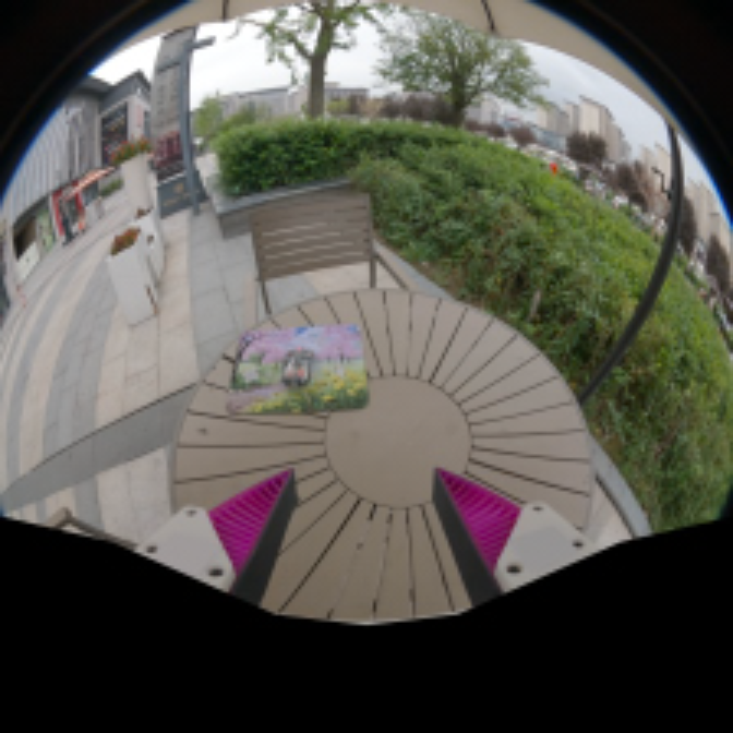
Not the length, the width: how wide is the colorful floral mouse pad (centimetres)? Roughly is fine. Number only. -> 26
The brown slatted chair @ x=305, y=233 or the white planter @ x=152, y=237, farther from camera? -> white planter
